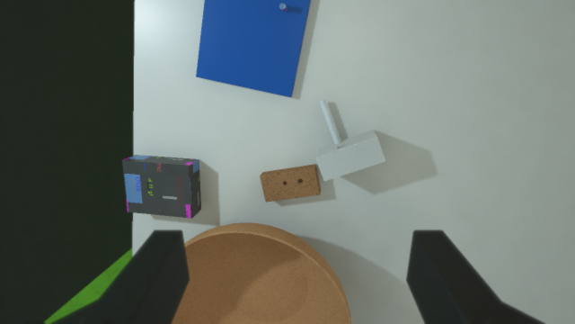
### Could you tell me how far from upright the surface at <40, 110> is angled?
~0°.

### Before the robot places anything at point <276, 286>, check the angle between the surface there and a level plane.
~0°.

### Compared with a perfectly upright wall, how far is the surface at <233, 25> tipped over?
~90°.

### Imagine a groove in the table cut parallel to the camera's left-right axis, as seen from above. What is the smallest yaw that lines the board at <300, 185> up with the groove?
~11°.

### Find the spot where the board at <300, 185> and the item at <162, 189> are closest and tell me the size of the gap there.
~0.08 m.

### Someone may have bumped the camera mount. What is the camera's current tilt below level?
~72°.

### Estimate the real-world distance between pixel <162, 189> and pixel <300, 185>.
~0.16 m.

